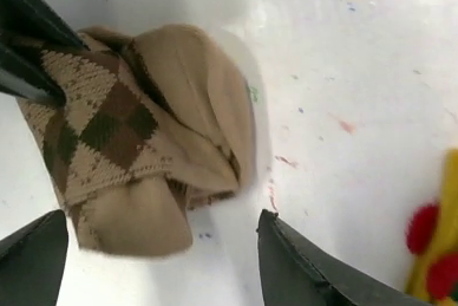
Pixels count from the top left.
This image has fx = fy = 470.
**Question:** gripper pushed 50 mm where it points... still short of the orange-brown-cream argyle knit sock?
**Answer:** Nope.

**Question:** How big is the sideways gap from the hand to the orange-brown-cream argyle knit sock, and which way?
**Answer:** Left 5 mm.

